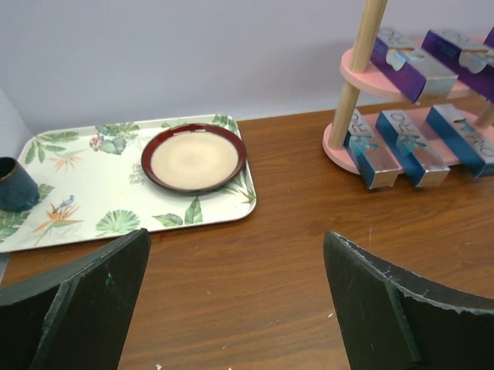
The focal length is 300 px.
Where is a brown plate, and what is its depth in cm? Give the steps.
Pixel: (194, 157)
Opposite edges: (141, 158), (245, 158)
Size in pixels = 245 - 141 = 104 px
True size ≈ 20.1 cm
Depth = focal length × true size / size in pixels = 300 × 20.1 / 104 = 58.0 cm
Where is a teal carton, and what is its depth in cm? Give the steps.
Pixel: (380, 169)
Opposite edges: (353, 161), (382, 142)
Size in pixels = √((382 - 353)² + (161 - 142)²) = 35 px
True size ≈ 6.3 cm
Depth = focal length × true size / size in pixels = 300 × 6.3 / 35 = 54.0 cm
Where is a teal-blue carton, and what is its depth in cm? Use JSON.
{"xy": [472, 148], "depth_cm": 55.6}
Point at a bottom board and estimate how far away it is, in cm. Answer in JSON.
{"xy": [340, 156], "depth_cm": 59.4}
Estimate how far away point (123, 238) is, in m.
0.125
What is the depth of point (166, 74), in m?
0.634
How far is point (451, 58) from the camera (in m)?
0.481
